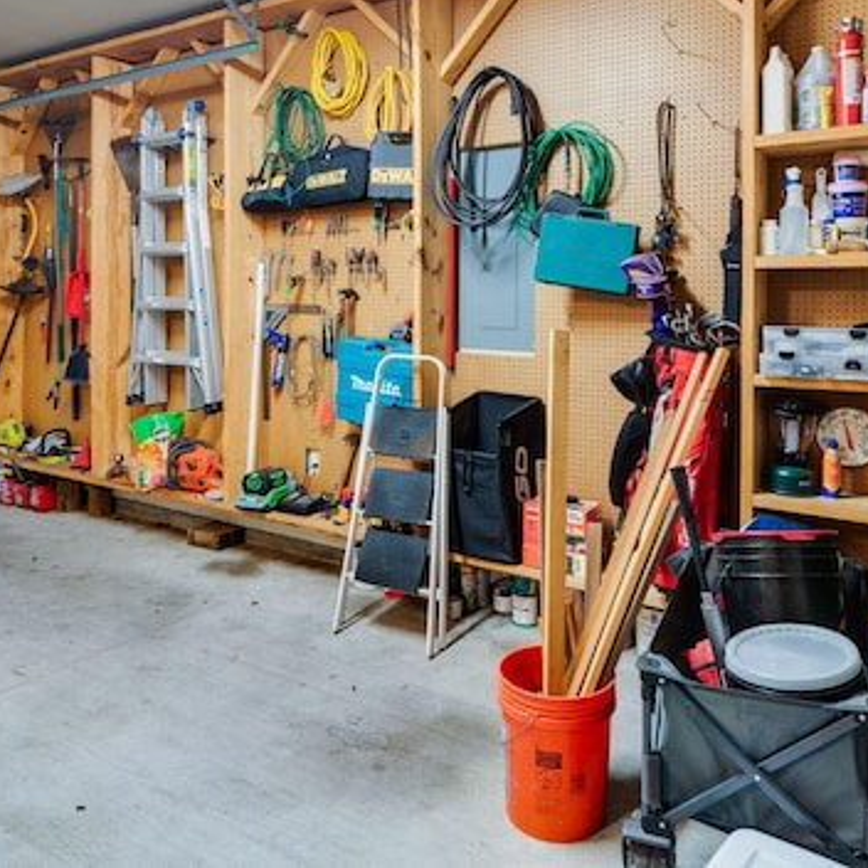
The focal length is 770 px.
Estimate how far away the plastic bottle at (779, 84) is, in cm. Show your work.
Edge pixels: (778, 45), (775, 134)
Physical size ≈ 30.9 cm
Apparent size = √((778 - 775)² + (134 - 45)²) = 89 px
Distance from the camera = focal length · physical size / apparent size = 770 · 30.9 / 89 = 267.3 cm
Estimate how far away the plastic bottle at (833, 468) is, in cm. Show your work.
Edge pixels: (832, 438), (832, 498)
Physical size ≈ 21.2 cm
Apparent size = 498 - 438 = 60 px
Distance from the camera = focal length · physical size / apparent size = 770 · 21.2 / 60 = 272.1 cm
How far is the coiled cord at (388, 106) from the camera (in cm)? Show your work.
Edge pixels: (387, 65), (387, 134)
Physical size ≈ 32.9 cm
Apparent size = 134 - 65 = 69 px
Distance from the camera = focal length · physical size / apparent size = 770 · 32.9 / 69 = 367.1 cm
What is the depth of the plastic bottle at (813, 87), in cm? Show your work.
Edge pixels: (814, 45), (814, 129)
Physical size ≈ 29.0 cm
Apparent size = 129 - 45 = 84 px
Distance from the camera = focal length · physical size / apparent size = 770 · 29.0 / 84 = 265.8 cm
